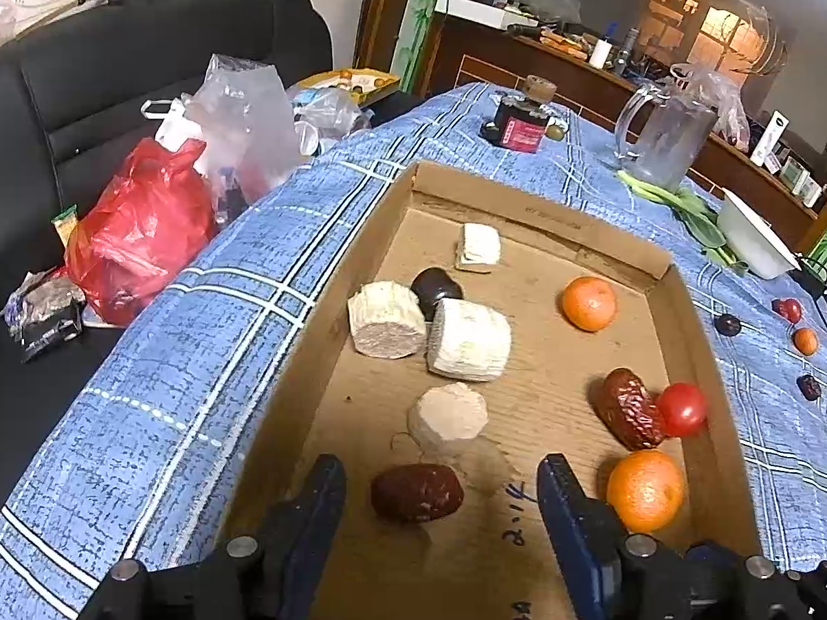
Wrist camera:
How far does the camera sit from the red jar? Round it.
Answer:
Depth: 15 in.
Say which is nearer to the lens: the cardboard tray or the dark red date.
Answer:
The dark red date is closer.
